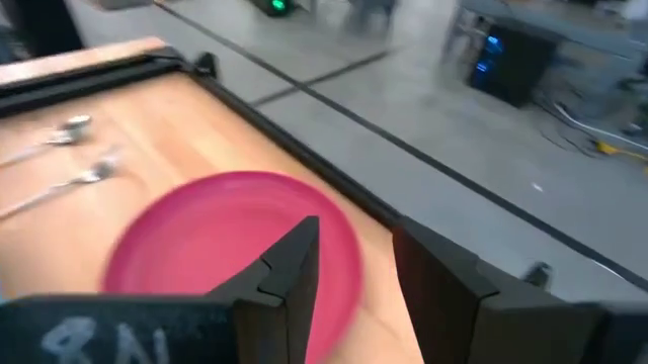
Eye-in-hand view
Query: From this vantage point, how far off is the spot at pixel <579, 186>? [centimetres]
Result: 205.7cm.
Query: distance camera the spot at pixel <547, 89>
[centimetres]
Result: 284.2cm.
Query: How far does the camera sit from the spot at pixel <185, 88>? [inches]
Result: 25.3in.
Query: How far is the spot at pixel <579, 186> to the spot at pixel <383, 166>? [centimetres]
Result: 127.4cm.
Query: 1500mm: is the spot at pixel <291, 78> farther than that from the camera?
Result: Yes.
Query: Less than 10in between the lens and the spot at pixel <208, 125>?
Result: No.
